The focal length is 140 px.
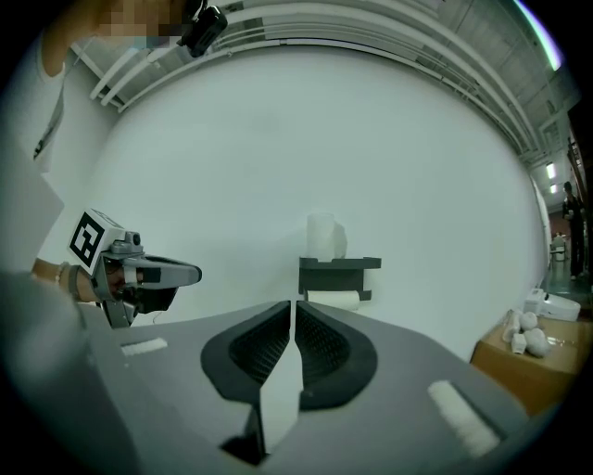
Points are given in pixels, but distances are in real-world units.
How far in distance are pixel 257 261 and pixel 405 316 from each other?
1.469ft

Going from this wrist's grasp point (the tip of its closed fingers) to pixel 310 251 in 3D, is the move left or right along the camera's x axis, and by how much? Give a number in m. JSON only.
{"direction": "right", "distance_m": 0.036}

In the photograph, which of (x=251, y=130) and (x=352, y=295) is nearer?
(x=352, y=295)

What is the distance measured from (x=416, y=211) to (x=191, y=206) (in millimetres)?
702

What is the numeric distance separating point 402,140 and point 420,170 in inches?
5.31

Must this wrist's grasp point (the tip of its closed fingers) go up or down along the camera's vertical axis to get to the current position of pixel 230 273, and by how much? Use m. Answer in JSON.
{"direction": "down", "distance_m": 0.049}

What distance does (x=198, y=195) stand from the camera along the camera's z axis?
1.240 feet

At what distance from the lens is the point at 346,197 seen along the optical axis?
1.203 ft

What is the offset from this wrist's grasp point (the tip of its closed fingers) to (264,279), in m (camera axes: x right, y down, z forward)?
(-0.074, 0.061, 0.231)

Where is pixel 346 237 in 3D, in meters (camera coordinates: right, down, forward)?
(0.129, 0.009, 0.349)

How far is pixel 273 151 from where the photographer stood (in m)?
0.394

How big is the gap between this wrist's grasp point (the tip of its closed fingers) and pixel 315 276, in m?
0.235

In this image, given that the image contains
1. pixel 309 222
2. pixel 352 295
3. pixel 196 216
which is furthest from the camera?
pixel 196 216

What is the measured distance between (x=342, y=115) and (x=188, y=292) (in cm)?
79.1

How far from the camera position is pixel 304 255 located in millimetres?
345

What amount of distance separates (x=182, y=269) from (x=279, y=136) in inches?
17.97

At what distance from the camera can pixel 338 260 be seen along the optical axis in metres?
0.253

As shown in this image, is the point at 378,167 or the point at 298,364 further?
the point at 378,167

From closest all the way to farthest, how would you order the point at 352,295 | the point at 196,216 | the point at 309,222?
the point at 352,295
the point at 309,222
the point at 196,216

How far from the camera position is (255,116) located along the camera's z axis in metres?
0.423

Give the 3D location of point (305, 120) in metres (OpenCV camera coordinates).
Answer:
(0.030, -0.404, 0.415)

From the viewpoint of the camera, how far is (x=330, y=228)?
0.267 m

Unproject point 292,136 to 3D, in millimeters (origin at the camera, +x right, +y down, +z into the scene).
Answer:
(-15, -318, 403)

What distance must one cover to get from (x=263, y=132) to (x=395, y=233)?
0.524 meters

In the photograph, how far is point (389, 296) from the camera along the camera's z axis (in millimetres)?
321

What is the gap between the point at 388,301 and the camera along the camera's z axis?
31.9 cm

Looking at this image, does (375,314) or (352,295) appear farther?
(375,314)
